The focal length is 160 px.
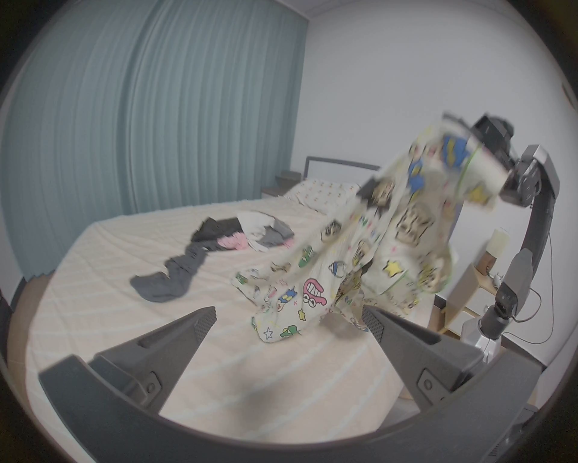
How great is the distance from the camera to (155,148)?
92.3cm

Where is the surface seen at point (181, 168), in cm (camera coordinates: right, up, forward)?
(-92.5, 53.8, 113.4)

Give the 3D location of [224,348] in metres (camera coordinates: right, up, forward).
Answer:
(-0.139, -0.254, 0.276)

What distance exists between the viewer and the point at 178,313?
32.5 cm

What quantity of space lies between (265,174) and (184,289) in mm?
1649

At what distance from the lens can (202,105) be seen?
101.1 centimetres

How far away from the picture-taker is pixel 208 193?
1393mm

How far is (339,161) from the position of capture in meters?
1.328

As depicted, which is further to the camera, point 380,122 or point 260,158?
point 260,158

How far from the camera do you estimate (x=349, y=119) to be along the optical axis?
116.8 centimetres

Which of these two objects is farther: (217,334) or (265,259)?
(265,259)

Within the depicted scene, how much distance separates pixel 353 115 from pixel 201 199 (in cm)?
160.3

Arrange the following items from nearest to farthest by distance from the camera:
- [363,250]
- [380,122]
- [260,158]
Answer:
[363,250], [380,122], [260,158]

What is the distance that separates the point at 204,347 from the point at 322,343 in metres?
0.268

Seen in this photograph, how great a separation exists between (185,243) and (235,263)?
0.276 meters

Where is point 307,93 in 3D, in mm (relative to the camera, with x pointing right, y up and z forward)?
(227, 1574, 1424)

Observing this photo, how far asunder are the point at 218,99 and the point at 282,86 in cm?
78.6

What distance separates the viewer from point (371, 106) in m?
0.988

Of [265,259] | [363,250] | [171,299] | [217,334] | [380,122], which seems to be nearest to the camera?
[363,250]

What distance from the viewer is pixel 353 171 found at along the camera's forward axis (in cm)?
124.3

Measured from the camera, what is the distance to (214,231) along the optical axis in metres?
0.607

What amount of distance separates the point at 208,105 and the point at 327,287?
5.343ft
